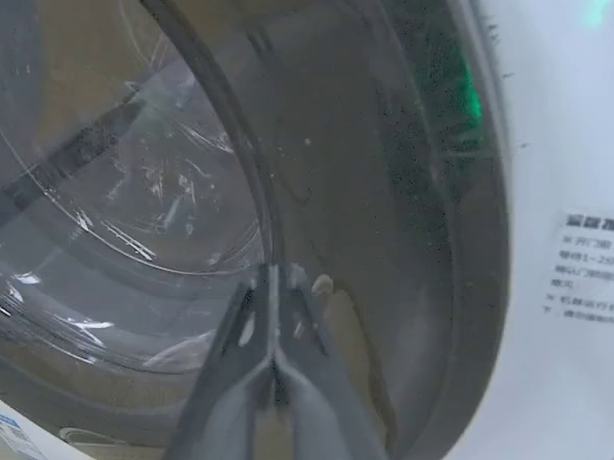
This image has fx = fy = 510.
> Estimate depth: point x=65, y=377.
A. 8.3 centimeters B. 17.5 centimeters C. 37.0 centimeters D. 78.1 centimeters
C
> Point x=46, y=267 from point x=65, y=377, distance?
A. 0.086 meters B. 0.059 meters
A
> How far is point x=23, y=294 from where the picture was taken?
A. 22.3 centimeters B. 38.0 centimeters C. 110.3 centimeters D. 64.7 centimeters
B
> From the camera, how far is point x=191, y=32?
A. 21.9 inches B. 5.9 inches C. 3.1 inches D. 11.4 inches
B
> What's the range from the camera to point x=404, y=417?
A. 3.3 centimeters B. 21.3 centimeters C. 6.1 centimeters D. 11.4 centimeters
B
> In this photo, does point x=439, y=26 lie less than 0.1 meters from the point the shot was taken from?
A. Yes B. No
B
